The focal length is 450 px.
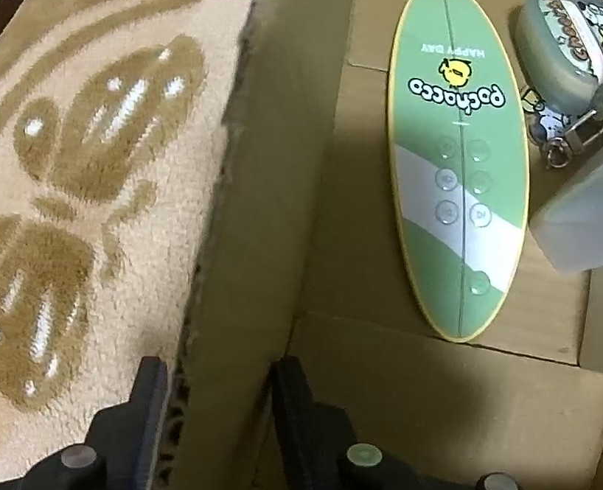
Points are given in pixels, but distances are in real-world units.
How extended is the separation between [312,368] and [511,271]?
8.0 centimetres

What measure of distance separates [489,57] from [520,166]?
0.152 ft

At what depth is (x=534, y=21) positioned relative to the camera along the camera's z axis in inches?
5.90

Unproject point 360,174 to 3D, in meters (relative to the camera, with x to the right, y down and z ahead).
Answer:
(0.023, -0.026, 0.170)

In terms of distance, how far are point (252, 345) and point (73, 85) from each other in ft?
0.654

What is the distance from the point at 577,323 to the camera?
0.151m

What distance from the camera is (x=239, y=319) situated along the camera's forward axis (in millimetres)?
82

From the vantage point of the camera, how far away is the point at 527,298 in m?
0.155

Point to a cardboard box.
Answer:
(301,68)

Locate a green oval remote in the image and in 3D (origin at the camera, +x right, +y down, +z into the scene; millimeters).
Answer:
(455, 156), at (58, -32, 160)

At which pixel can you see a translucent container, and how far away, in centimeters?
[588,215], 12.0 centimeters

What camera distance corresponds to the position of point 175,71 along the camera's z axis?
0.205 meters

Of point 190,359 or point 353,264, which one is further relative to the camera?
point 353,264

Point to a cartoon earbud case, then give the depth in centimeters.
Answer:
(577, 49), 14.0 centimeters

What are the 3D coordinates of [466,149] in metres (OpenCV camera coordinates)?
(0.062, -0.035, 0.159)

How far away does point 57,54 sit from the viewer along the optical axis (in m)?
0.226

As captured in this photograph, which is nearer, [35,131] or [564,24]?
[564,24]

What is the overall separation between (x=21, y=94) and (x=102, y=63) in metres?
0.059

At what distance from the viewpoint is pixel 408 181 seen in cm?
16.1

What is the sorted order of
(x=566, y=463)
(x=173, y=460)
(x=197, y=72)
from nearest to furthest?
(x=173, y=460)
(x=566, y=463)
(x=197, y=72)

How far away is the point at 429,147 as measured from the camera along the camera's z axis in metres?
0.162
